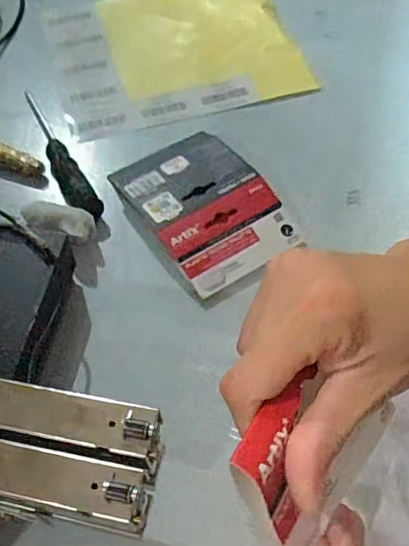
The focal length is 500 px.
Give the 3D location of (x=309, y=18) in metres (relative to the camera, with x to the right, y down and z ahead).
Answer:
(0.101, -0.242, 0.610)

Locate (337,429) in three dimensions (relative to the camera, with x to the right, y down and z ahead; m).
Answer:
(0.047, 0.056, 0.174)

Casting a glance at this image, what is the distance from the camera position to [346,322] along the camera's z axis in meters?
0.173

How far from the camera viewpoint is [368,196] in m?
0.475

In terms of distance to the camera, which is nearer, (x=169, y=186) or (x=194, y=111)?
(x=169, y=186)

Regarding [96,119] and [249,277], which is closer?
[249,277]

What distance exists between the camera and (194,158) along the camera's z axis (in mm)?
469

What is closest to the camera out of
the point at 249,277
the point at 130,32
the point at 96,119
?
the point at 249,277

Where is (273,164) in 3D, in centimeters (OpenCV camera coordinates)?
(5.6, -8.4, 48.1)

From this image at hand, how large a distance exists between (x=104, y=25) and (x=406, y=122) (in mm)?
313

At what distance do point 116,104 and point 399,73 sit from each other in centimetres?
27.4

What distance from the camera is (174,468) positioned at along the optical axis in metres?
0.318

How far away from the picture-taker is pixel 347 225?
45.1cm

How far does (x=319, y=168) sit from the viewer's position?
0.490m

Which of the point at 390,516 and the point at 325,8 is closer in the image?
the point at 390,516

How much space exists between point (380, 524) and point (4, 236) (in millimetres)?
310

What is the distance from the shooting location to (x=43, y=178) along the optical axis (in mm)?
469

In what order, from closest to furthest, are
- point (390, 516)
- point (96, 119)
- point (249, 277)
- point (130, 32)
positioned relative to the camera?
point (390, 516) → point (249, 277) → point (96, 119) → point (130, 32)

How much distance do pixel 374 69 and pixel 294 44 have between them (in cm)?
8.2

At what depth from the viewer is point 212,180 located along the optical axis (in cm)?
44.9

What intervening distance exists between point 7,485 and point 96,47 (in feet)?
1.558

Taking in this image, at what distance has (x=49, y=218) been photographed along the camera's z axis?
0.405 meters

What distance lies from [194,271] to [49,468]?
22.2 centimetres
